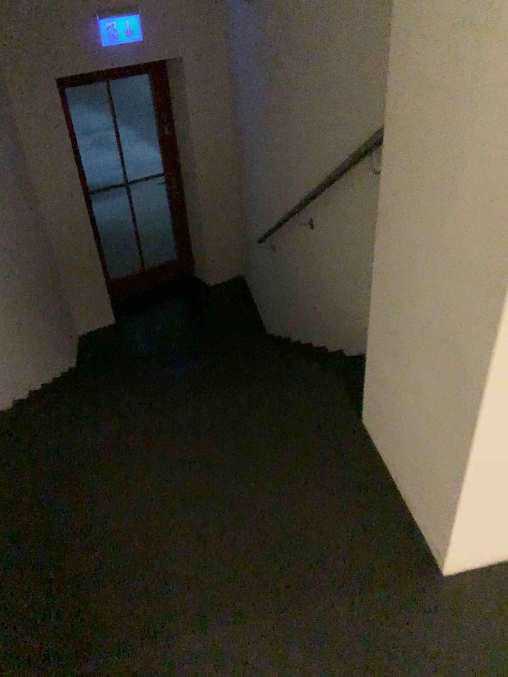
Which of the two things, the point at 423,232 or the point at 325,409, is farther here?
the point at 325,409

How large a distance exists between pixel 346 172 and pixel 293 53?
0.82 metres

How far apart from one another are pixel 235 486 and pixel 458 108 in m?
1.19

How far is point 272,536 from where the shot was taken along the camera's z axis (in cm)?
155

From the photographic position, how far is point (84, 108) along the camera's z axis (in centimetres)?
447

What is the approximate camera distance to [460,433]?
1214 mm

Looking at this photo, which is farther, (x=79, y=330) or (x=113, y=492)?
(x=79, y=330)

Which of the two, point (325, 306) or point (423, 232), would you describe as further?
point (325, 306)

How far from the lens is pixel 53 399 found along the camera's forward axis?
2.54 metres

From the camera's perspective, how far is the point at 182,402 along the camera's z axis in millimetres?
2057

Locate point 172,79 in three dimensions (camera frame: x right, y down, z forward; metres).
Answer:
(-0.65, -2.03, 4.53)

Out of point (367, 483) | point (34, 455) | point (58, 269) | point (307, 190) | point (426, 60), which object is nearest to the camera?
point (426, 60)

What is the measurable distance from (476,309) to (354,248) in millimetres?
1368

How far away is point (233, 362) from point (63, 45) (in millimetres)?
2636

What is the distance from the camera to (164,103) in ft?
15.2

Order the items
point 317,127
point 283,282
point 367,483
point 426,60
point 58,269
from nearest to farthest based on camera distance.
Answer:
point 426,60 < point 367,483 < point 317,127 < point 283,282 < point 58,269

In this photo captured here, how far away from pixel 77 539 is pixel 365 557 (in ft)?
2.61

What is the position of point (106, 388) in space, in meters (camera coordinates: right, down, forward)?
(-0.66, 0.26, 2.54)

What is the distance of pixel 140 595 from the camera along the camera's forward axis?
4.70 feet

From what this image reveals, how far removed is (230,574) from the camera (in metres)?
1.47

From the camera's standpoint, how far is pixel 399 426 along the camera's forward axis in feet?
5.10

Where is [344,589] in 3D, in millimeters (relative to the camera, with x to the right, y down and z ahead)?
(229, 651, 1417)

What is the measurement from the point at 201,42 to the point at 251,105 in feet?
3.59
